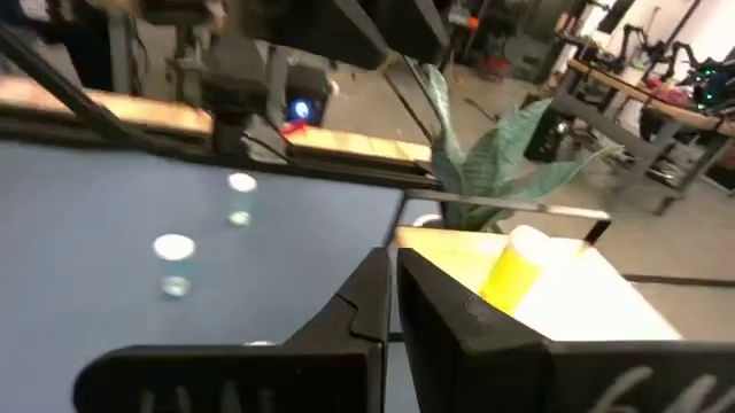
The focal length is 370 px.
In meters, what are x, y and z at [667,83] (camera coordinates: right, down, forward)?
(2.406, -0.962, 2.927)

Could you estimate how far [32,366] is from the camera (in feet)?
0.906

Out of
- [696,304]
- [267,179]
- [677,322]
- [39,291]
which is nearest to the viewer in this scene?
[39,291]

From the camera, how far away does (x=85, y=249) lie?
1.217ft

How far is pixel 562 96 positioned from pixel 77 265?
146.65 inches

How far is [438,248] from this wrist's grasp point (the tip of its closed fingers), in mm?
176

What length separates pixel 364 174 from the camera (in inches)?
24.07

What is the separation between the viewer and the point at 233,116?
0.520m

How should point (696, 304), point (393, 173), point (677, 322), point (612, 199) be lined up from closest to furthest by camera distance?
point (393, 173)
point (677, 322)
point (696, 304)
point (612, 199)

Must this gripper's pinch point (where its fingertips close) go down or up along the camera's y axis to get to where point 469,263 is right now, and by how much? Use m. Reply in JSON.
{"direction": "down", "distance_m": 0.025}

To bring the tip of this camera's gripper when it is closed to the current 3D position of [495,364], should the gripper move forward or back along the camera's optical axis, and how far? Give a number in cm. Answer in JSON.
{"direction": "back", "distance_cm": 6.0}

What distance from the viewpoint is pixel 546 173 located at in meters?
0.341

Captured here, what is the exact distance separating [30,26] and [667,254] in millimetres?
3865

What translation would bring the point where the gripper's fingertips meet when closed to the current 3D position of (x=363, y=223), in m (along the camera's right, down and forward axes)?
(-0.013, 0.008, 0.420)

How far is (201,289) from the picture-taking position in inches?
14.57

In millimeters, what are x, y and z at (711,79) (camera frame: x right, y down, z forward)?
(2555, -917, 2721)

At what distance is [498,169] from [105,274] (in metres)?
0.393

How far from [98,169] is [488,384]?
0.559m

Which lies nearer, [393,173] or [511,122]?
[511,122]

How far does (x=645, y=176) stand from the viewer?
3.138m

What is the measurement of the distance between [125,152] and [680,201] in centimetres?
453.5

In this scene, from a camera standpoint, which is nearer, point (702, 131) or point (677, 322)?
point (677, 322)

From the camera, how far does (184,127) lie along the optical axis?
0.575 meters

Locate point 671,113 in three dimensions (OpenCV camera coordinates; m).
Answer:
(2.213, -0.659, 2.662)

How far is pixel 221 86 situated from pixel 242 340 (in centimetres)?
31.7

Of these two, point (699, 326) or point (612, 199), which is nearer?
point (699, 326)

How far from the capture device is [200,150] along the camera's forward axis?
0.538 meters
